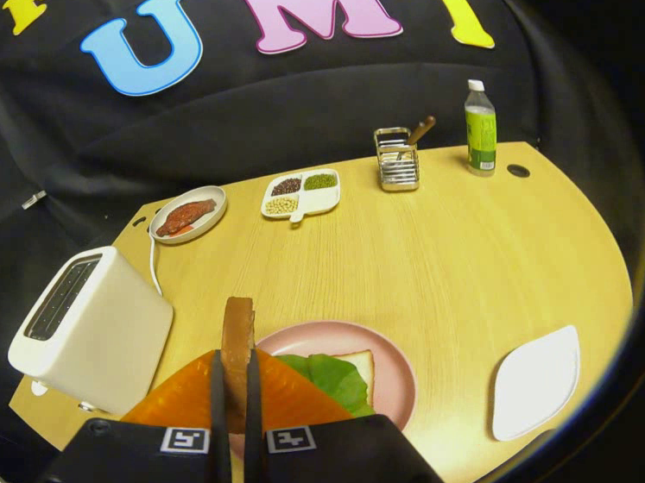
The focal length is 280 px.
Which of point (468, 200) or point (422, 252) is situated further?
point (468, 200)

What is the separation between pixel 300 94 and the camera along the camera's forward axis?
0.556 m

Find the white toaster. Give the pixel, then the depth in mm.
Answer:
(93,330), 197 mm

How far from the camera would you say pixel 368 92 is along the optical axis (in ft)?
1.831

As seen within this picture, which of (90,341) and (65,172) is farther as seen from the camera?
(65,172)

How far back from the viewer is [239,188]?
0.648 metres

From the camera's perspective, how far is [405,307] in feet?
1.033

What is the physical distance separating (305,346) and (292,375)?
17.4 cm

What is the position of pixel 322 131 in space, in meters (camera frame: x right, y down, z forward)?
(0.014, -0.295, 0.626)

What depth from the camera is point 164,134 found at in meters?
0.593

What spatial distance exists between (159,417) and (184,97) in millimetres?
704

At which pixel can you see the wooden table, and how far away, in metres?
[456, 265], 0.348 metres

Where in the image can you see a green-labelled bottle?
(480, 129)

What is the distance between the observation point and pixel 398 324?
297 millimetres

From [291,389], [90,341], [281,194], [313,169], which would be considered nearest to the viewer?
[291,389]

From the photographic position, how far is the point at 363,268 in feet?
1.238

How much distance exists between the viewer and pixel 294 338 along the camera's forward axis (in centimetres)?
28.8

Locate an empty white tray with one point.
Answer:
(535,383)

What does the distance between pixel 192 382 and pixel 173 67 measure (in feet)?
2.300

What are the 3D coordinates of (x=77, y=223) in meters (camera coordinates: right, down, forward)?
(-0.843, -0.075, 0.715)

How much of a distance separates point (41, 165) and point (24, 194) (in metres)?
0.136

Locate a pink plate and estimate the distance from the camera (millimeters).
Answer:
(395,368), 244 millimeters
